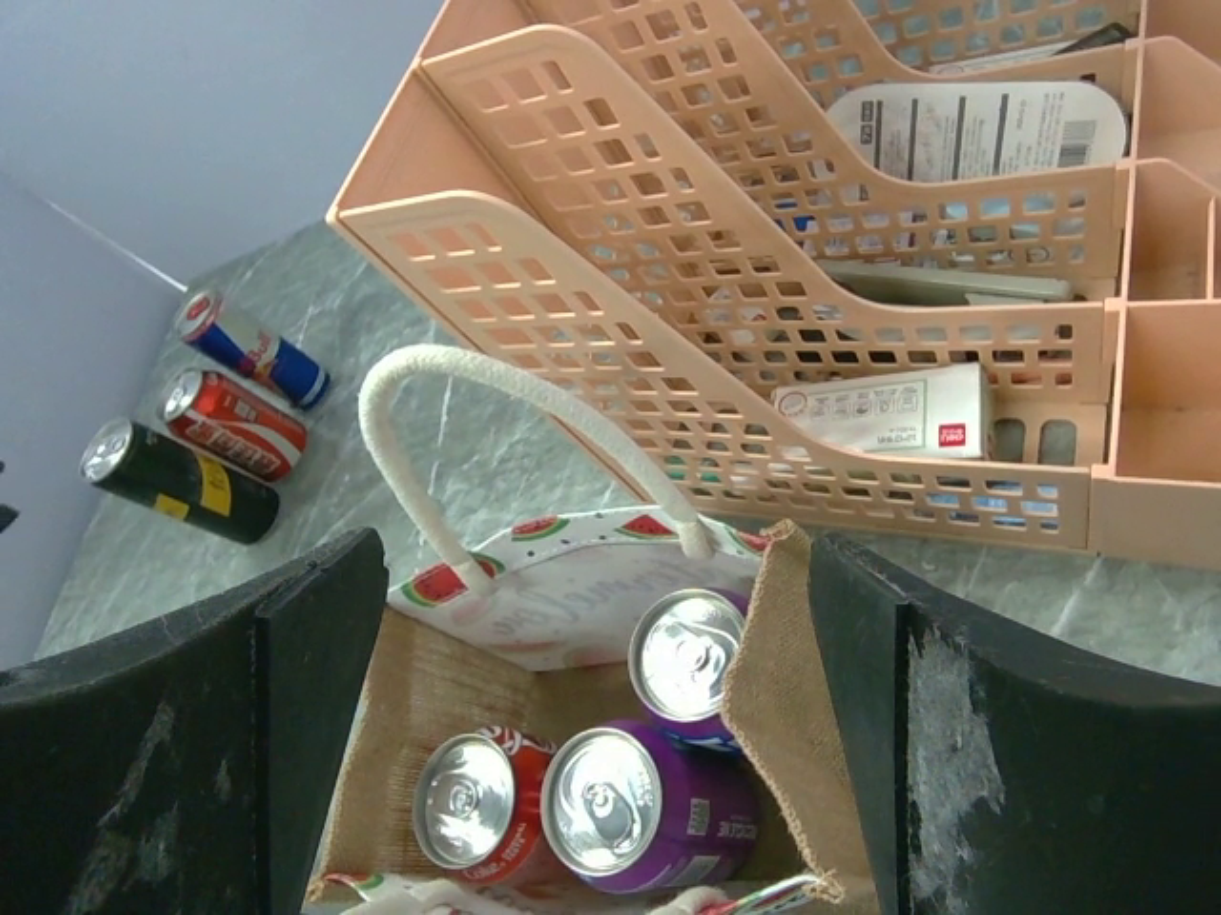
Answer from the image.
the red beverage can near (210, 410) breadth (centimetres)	6
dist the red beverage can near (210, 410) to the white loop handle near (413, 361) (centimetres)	45
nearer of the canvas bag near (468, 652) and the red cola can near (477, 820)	red cola can
